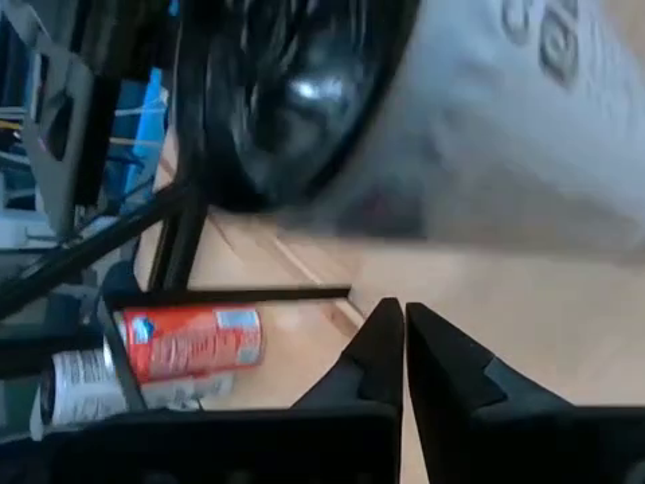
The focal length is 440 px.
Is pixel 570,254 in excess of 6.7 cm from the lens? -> Yep.
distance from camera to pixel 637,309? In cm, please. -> 14.7 cm.
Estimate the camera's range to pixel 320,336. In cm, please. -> 35.7 cm.
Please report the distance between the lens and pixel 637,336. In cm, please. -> 14.7 cm.
